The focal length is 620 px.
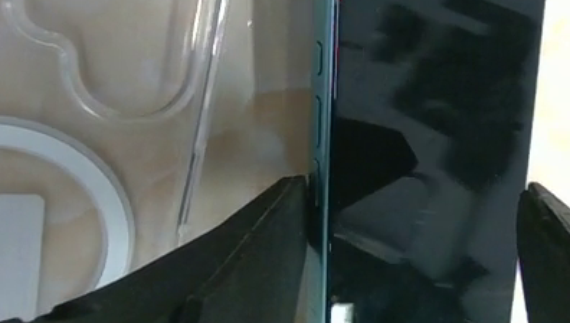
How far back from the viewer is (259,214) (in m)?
0.121

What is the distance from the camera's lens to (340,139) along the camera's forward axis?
0.147 metres

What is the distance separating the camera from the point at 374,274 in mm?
161

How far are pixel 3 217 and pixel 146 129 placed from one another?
33 mm

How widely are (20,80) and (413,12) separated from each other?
0.085m

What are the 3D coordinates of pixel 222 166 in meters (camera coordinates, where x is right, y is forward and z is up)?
(-0.014, 0.154, -0.001)

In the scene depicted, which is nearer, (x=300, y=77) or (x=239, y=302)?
(x=239, y=302)

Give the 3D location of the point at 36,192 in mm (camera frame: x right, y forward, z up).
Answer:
(-51, 143, -6)

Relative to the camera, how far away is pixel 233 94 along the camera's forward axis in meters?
0.150

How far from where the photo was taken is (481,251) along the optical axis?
17.7 centimetres

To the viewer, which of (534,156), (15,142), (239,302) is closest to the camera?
(239,302)

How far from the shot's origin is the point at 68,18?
13.5 cm

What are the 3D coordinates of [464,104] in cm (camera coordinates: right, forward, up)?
(4.7, 15.9, 1.5)

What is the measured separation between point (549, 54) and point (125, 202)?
0.124 m

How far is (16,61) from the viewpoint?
0.441 ft

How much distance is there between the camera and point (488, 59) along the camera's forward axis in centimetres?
15.8

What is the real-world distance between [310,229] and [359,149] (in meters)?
0.023

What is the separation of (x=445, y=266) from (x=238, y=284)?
92mm

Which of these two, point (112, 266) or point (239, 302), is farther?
point (112, 266)

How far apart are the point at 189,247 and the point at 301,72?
62 millimetres

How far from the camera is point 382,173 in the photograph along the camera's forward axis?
15.4 cm

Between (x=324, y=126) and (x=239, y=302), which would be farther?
(x=324, y=126)

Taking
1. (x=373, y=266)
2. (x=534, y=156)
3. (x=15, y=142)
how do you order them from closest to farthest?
(x=15, y=142), (x=373, y=266), (x=534, y=156)
